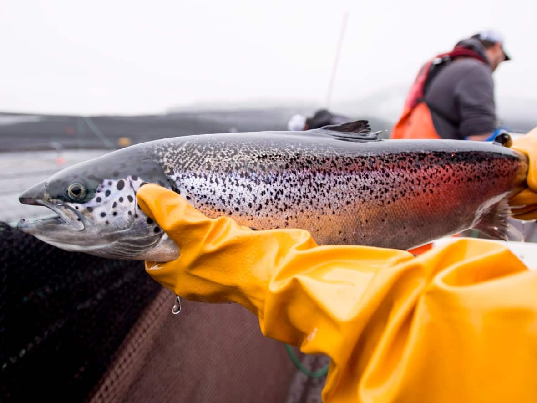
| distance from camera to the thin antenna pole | 3.75 meters. |
